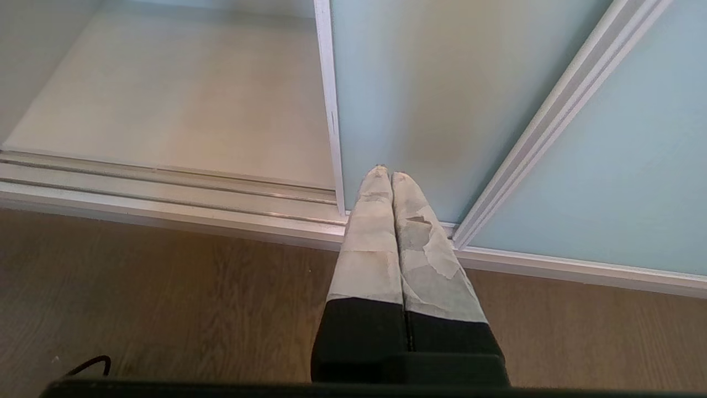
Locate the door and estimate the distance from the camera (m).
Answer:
(431,99), 0.381 m

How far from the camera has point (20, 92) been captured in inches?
30.01

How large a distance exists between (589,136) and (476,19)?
0.543 ft

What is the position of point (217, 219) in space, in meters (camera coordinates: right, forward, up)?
(-0.270, 0.689, -0.039)

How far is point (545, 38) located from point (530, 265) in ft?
1.580

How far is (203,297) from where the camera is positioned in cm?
69.1

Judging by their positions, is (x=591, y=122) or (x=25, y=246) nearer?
(x=591, y=122)

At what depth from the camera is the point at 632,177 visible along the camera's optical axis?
396 mm

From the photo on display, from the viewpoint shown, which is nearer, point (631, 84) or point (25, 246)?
point (631, 84)

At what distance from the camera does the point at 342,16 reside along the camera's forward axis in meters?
0.303

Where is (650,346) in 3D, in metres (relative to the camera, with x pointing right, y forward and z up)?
(0.573, 0.677, -0.285)

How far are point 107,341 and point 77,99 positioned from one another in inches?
21.34

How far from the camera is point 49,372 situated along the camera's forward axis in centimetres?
62.1

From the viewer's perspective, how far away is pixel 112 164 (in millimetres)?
732

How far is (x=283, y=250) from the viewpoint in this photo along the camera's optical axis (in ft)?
2.410

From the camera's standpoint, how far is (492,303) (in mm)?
697

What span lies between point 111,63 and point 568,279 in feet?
3.753

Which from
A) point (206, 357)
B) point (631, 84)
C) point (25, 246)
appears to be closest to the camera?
point (631, 84)
